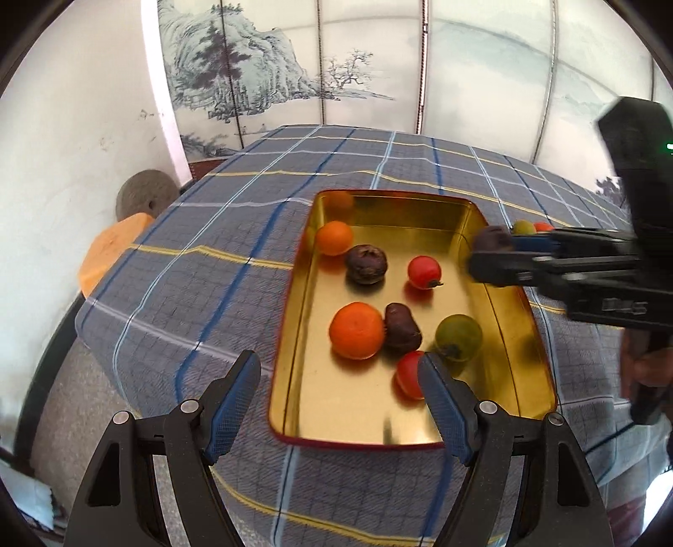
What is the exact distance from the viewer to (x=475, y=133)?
754 mm

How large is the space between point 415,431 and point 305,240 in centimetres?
17.3

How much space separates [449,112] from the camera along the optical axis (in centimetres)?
73.3

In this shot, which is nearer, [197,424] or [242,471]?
[197,424]

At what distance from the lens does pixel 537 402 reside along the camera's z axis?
12.3 cm

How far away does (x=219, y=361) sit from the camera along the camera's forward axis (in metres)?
0.182

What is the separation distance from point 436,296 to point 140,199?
63.25 inches

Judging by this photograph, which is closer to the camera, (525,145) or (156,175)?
(525,145)

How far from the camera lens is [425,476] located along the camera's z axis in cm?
12.8

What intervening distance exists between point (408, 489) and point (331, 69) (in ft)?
4.252

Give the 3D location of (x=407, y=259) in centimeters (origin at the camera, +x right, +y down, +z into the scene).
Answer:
(7.2, -2.5, 25.7)

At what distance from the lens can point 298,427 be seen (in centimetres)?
15.4

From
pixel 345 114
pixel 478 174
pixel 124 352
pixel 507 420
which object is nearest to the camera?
pixel 507 420

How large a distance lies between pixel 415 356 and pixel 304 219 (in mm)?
213

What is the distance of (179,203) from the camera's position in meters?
0.372

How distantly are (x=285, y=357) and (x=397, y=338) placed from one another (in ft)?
0.248

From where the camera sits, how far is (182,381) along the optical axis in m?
0.167

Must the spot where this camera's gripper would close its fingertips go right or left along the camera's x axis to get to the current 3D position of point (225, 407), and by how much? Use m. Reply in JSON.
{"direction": "left", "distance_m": 0.036}

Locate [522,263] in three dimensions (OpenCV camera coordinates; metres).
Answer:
(0.101, -0.012, 0.114)

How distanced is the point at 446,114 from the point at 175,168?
167.8cm

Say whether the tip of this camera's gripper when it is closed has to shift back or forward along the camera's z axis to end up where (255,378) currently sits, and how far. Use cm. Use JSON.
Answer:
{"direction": "back", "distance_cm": 2.7}

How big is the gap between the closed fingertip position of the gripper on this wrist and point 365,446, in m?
0.051

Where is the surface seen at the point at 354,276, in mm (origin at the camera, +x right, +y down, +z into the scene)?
(15, -7, 229)

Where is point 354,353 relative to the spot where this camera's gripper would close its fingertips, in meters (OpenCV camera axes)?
(0.012, 0.012, 0.039)

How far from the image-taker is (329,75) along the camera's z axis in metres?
0.869

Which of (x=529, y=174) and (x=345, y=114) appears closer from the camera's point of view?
(x=529, y=174)

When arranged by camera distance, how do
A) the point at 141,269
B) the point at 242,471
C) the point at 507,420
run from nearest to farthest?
the point at 507,420 → the point at 242,471 → the point at 141,269
